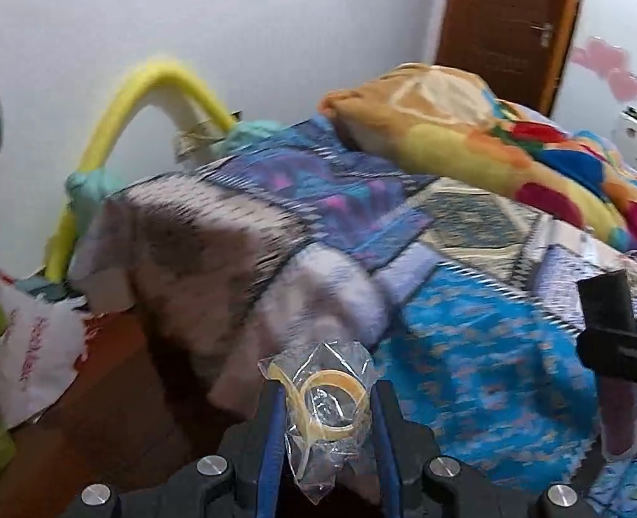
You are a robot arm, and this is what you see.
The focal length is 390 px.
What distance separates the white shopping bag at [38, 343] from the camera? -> approximately 64.1 cm
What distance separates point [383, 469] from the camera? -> approximately 8.2 cm
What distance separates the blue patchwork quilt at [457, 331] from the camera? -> approximately 34.5 cm
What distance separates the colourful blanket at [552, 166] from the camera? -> approximately 68.2 cm
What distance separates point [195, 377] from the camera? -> approximately 73.5 cm
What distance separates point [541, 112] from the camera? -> approximately 193.6 cm
